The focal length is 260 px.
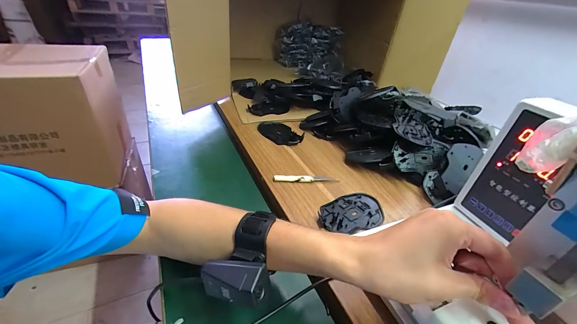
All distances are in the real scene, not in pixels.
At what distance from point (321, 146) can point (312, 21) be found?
0.757m

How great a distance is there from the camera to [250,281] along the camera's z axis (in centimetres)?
22.4

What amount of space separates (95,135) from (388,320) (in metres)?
0.953

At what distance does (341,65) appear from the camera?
95.4cm

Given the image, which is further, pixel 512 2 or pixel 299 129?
pixel 512 2

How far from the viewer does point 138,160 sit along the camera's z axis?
1205 mm

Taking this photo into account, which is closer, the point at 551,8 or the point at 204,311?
the point at 204,311

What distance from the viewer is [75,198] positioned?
23.5cm

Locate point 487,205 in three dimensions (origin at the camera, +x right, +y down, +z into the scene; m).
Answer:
(0.281, 0.061, 0.366)

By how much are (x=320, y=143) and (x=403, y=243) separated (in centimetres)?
38.9

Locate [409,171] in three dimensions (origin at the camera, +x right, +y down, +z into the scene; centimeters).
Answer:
(22.5, 1.8, 48.1)

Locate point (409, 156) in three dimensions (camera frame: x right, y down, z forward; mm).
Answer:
(226, -10, 484)

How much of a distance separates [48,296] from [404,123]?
1428mm

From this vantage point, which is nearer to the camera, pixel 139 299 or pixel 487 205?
pixel 487 205

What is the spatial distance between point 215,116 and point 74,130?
1.556 ft

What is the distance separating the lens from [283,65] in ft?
3.554

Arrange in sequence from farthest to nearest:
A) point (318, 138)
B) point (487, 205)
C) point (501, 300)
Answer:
1. point (318, 138)
2. point (487, 205)
3. point (501, 300)

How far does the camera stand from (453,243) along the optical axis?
0.207m

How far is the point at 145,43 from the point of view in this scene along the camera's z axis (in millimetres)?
1511

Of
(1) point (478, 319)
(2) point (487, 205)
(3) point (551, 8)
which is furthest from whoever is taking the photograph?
(3) point (551, 8)

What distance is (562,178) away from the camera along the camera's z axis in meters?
0.183

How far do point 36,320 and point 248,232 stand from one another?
4.087 feet

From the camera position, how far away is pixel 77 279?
1.078 m
